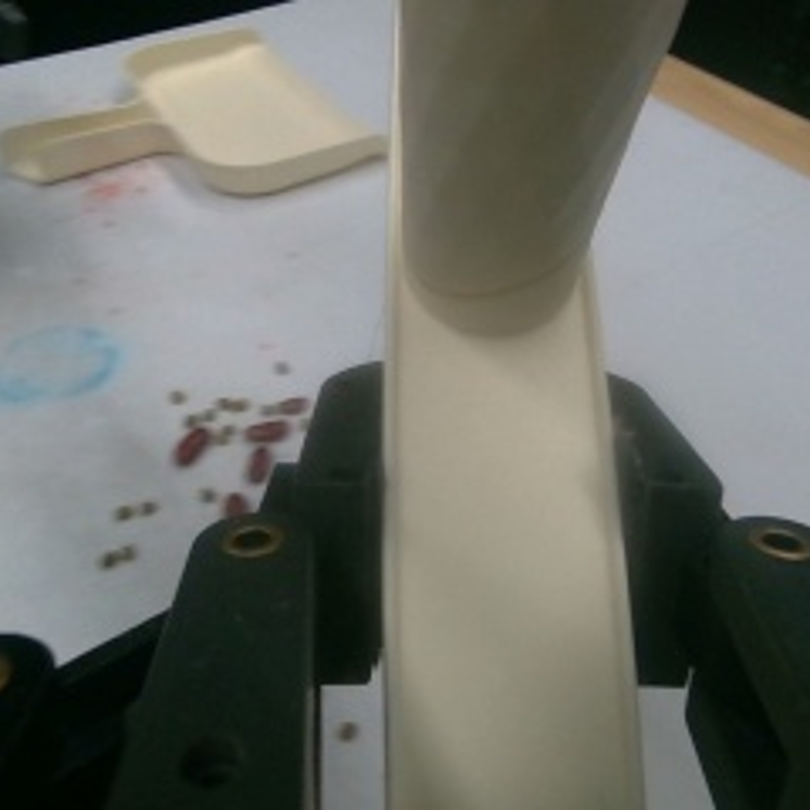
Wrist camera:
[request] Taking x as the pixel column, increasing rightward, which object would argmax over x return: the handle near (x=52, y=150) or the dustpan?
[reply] the dustpan
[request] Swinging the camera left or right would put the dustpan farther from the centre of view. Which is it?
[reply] right
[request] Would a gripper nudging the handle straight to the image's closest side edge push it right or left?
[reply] left
